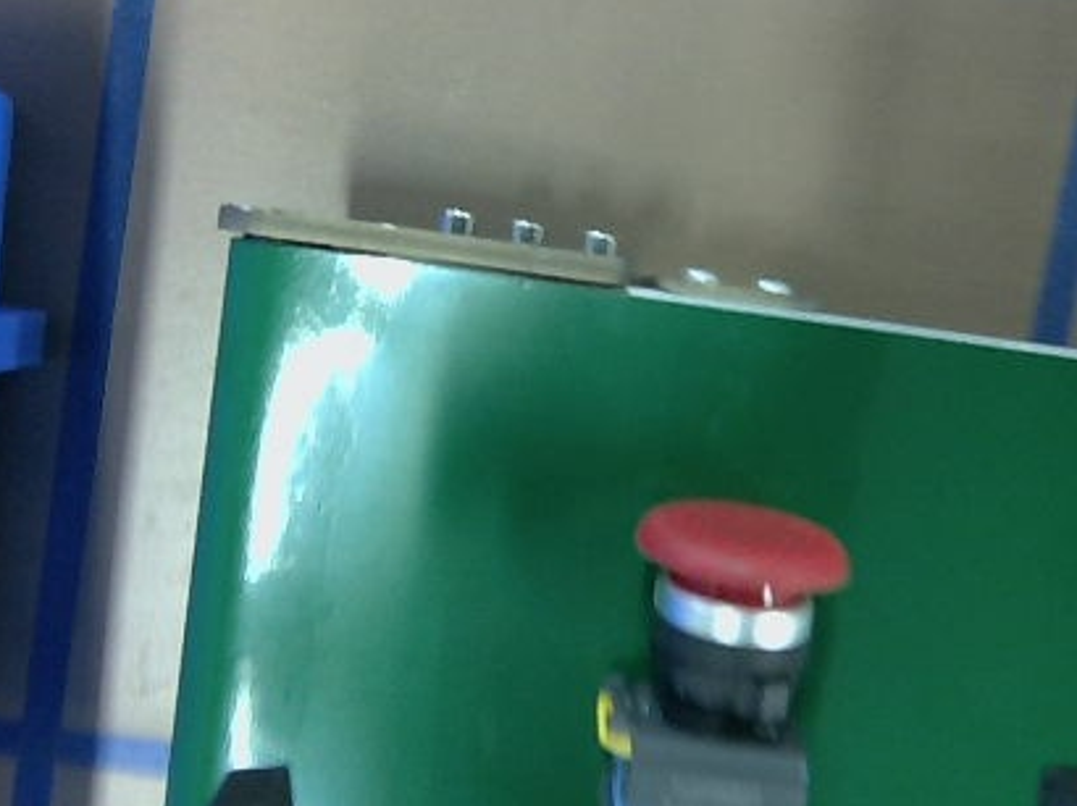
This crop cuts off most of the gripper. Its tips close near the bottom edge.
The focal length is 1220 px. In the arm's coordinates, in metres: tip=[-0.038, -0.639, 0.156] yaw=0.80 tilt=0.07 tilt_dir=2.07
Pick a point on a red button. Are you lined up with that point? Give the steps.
Red button: at (736, 552)
Spot straight below the gripper: (638, 621)
Offset right in the picture ≈ 0.018 m
Offset up in the picture ≈ 0.016 m
Picture right, in the arm's axes = (cos(yaw), sin(yaw)) = (cos(0.80), sin(0.80)) = (0.697, 0.717)
Picture up, in the arm's axes = (-sin(yaw), cos(yaw)) = (-0.717, 0.697)
Move = offset right × picture right + offset up × picture up = 0.018 × (0.697, 0.717) + 0.016 × (-0.717, 0.697) = (0.001, 0.024) m
New position = tip + move = (-0.038, -0.639) + (0.001, 0.024) = (-0.037, -0.615) m
Distance to move = √(0.001² + 0.024²) = 0.024 m
Lined up (within 0.02 m)? 0.024 ≥ 0.02, so no
